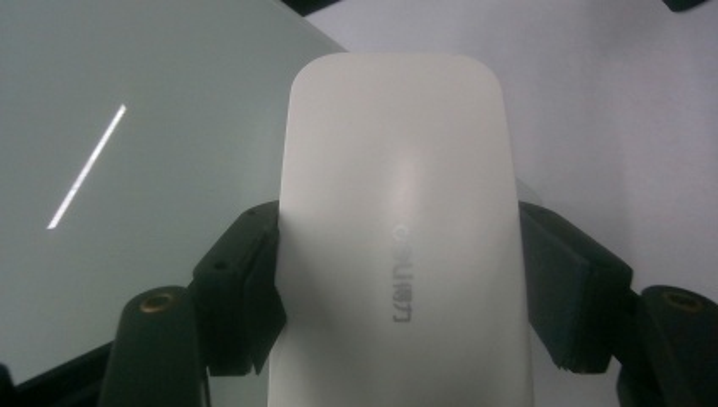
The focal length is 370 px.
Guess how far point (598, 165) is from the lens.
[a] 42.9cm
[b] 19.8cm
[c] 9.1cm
[b] 19.8cm

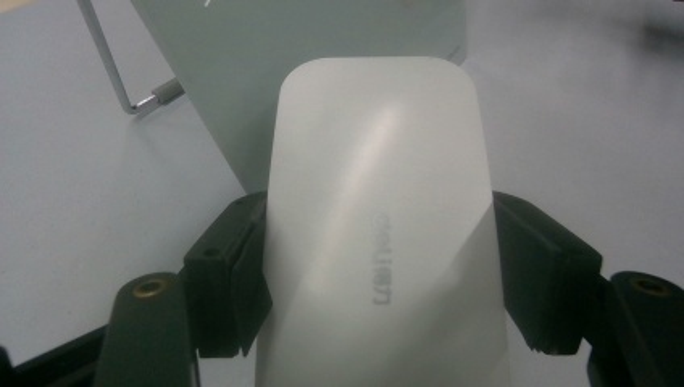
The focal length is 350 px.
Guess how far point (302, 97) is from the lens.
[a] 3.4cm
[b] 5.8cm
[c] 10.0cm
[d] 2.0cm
[c] 10.0cm

